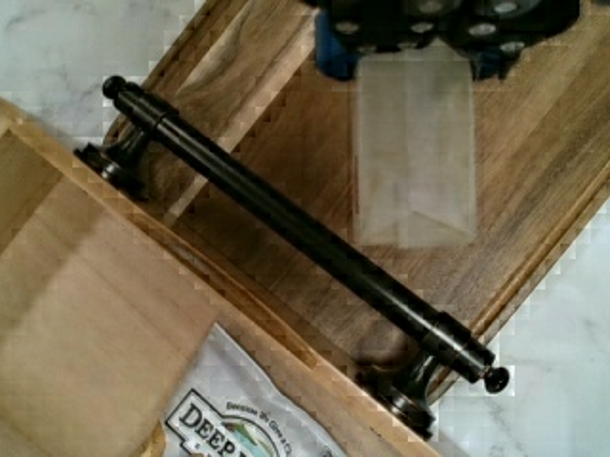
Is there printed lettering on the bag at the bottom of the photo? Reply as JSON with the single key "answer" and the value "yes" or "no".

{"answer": "yes"}

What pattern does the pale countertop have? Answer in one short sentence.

It has faint grey veining, like marble.

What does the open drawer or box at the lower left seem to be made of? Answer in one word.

Wood

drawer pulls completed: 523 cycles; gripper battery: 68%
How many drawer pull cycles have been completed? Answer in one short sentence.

523 drawer pull cycles have been completed.

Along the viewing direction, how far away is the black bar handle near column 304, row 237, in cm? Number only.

35.2

